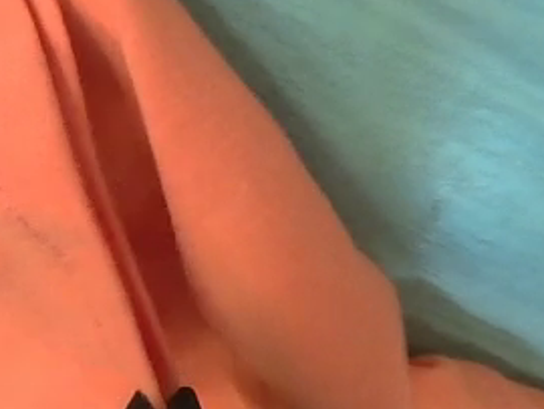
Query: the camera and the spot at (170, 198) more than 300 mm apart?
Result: No.
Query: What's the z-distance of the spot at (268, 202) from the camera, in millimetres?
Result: 129 mm.
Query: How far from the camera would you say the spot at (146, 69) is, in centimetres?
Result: 12.2 cm.
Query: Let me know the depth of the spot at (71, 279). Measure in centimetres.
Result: 14.1 cm.
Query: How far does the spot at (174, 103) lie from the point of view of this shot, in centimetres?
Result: 12.3 cm.
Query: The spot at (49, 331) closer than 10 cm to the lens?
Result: No.
